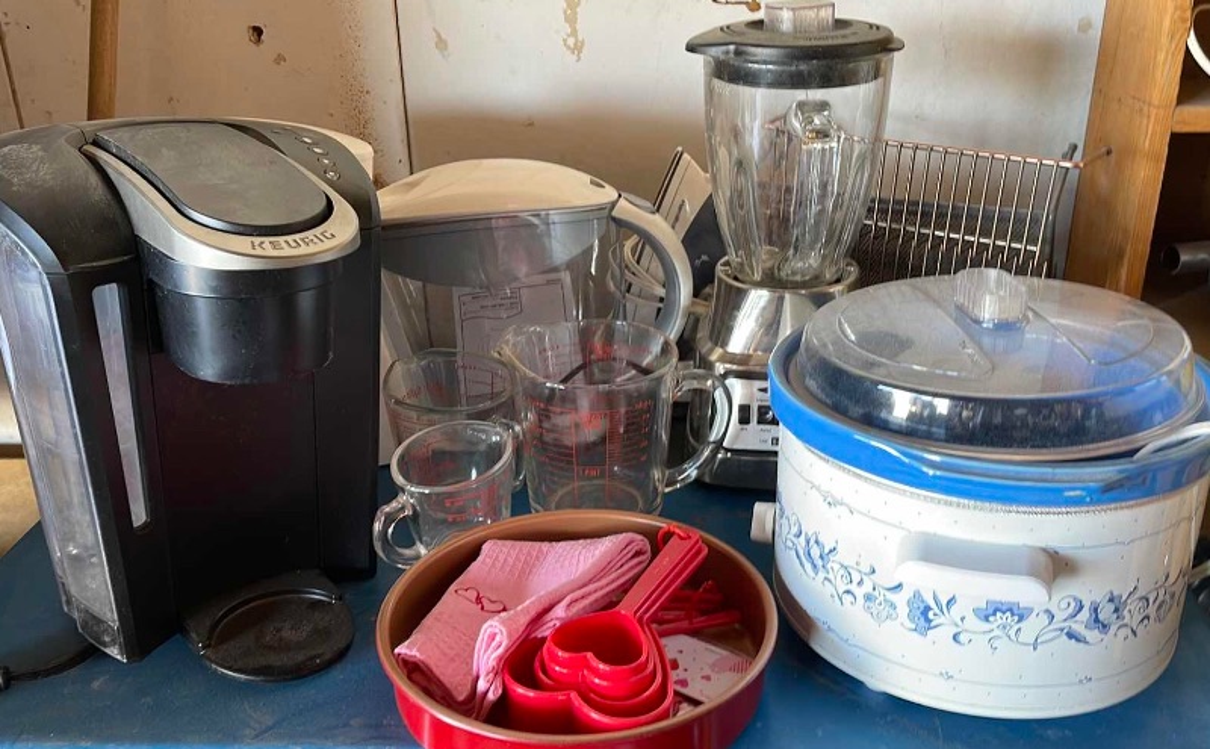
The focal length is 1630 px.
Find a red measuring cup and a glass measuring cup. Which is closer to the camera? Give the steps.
Red measuring cup: at (572, 702), depth ≈ 81.9 cm
Glass measuring cup: at (602, 413), depth ≈ 99.9 cm
Comparison: 81.9 < 99.9
Answer: red measuring cup
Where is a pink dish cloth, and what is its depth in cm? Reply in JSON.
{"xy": [513, 612], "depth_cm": 86.0}
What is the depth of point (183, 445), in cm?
88.6
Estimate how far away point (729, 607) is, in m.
0.936
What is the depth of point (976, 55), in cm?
121.6
